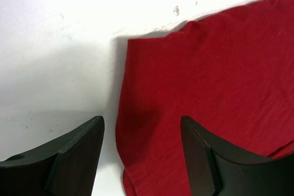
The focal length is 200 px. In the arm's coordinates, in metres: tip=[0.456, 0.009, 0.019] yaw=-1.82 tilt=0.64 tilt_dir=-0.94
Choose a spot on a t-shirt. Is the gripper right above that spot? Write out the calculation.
T-shirt: at (215, 85)
Spot straight below the gripper: (135, 111)
Offset right in the image: about 0.079 m
Offset up in the image: about 0.009 m
Image right, in the arm's axes = (cos(yaw), sin(yaw)) = (cos(-1.82), sin(-1.82)) = (-0.247, -0.969)
Image up, in the arm's axes = (-sin(yaw), cos(yaw)) = (0.969, -0.247)
Move = offset right * image right + offset up * image up = 0.079 * (-0.247, -0.969) + 0.009 * (0.969, -0.247) = (-0.011, -0.079) m
New position = tip + move = (0.456, 0.009) + (-0.011, -0.079) = (0.445, -0.070) m
Distance to move = sqrt((-0.011)^2 + (-0.079)^2) = 0.080 m
Lined up (within 0.02 m)? 0.080 >= 0.02, so no
